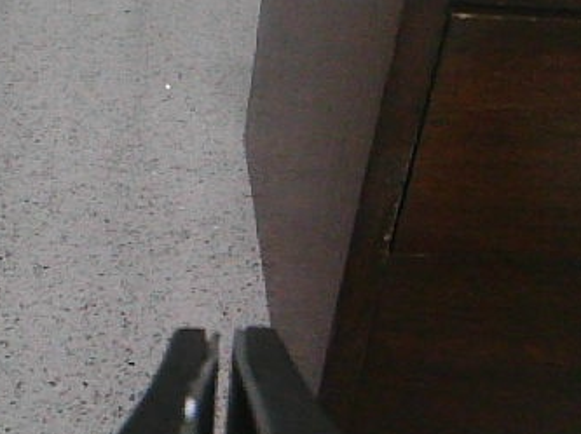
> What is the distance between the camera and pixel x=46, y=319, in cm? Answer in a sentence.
The camera is 37.9 cm from pixel x=46, y=319.
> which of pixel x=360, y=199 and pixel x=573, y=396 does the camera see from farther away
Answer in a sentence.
Pixel x=573, y=396 is deeper.
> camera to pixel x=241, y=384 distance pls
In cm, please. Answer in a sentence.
Its depth is about 9.8 cm.
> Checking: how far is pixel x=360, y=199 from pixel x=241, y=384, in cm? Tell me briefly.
~15.4 cm
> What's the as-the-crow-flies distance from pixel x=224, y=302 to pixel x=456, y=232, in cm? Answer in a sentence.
That's roughly 16.9 cm.
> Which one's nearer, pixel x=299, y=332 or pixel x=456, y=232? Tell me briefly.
Pixel x=456, y=232, it seems.
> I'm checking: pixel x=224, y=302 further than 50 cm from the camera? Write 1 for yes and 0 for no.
0
